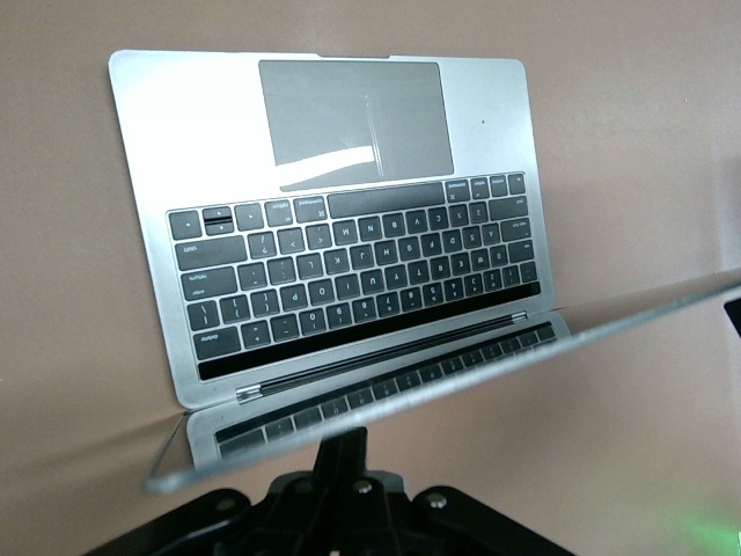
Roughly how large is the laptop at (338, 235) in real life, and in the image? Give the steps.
True size ≈ 22.2 cm
Endpoints: (315, 55), (358, 383)
Apparent size = sqrt((358 - 315)^2 + (383 - 55)^2) = 331 px
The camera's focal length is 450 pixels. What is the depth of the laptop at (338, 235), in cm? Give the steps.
Depth = focal length * true size / apparent size = 450 * 22.2 / 331 = 30.2 cm
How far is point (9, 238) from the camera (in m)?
0.237
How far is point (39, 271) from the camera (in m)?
0.242
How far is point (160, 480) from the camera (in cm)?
26.4
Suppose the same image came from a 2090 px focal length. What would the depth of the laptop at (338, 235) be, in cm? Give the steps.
Depth = focal length * true size / apparent size = 2090 * 22.2 / 331 = 140.2 cm
